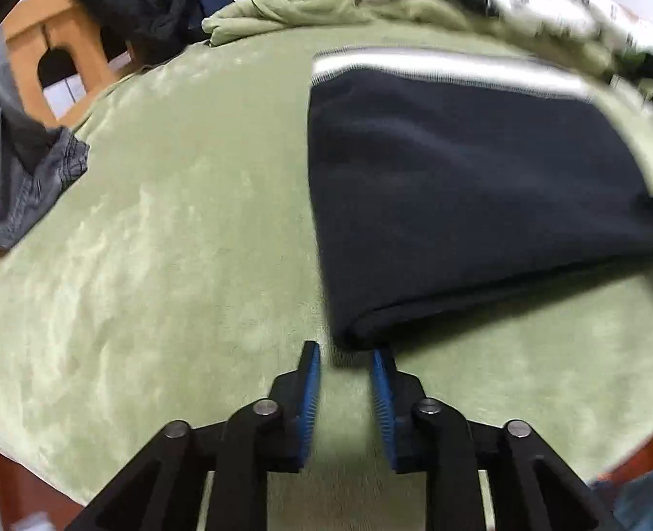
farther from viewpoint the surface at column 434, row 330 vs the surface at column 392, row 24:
the surface at column 392, row 24
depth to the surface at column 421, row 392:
8.6 centimetres
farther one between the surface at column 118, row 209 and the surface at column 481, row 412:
the surface at column 118, row 209
